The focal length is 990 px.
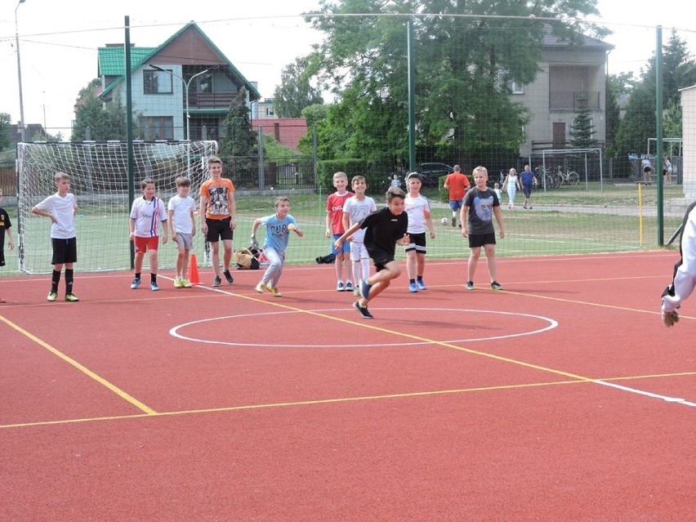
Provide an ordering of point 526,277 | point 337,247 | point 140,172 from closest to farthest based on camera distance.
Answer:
1. point 337,247
2. point 526,277
3. point 140,172

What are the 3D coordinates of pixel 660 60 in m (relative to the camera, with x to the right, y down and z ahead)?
(6.99, -4.47, 22.23)

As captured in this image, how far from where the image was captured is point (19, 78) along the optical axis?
146ft

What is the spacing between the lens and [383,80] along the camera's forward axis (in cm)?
4103

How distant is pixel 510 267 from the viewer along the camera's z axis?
63.3 ft

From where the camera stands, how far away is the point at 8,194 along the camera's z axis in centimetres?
3856

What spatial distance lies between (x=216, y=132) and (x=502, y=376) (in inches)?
2193

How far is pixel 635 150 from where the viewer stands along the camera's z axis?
6144 cm

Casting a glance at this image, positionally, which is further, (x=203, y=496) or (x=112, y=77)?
(x=112, y=77)

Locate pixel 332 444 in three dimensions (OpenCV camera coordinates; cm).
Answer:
(-10, 115, 622)

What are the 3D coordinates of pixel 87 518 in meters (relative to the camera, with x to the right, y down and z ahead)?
(-1.28, 1.26, 4.87)

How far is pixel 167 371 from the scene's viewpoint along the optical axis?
8.88m

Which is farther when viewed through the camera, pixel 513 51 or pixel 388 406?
pixel 513 51

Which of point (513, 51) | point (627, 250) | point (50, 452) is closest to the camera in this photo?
point (50, 452)

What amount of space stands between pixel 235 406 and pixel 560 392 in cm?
251

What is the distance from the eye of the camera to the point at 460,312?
505 inches

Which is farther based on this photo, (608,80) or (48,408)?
(608,80)

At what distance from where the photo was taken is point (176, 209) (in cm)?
1633

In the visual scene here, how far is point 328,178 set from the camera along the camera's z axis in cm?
4894

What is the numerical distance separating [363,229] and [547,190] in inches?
1544

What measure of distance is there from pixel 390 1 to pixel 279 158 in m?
10.2

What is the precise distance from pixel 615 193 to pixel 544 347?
37933mm

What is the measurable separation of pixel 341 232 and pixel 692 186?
26473mm
